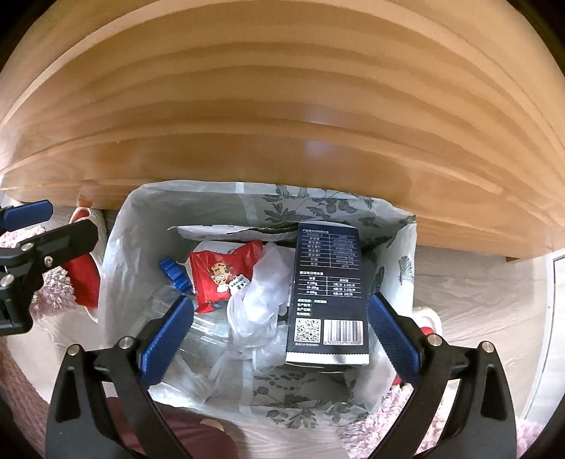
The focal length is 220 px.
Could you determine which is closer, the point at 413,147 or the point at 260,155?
the point at 413,147

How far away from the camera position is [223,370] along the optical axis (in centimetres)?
18.5

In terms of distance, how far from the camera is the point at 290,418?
123mm

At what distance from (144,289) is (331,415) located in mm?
215

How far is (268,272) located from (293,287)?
1.66 inches

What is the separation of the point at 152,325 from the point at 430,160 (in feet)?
0.565

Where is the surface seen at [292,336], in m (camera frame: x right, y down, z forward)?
(0.008, 0.070, 0.138)

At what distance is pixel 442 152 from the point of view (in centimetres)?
9.5

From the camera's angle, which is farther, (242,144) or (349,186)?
(349,186)

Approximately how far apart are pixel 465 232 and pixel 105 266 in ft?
1.301

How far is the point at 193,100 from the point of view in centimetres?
8.9

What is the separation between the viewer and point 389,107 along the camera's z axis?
7.9 centimetres

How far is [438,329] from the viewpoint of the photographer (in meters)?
0.270

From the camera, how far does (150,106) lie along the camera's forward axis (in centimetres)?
8.9

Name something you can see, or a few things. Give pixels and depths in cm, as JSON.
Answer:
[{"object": "white plastic-lined bin", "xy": [117, 282], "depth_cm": 15.5}]

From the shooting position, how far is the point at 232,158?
0.447 feet

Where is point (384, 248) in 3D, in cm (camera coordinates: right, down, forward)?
(9.5, 1.3, 18.5)

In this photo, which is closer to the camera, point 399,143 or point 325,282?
point 399,143
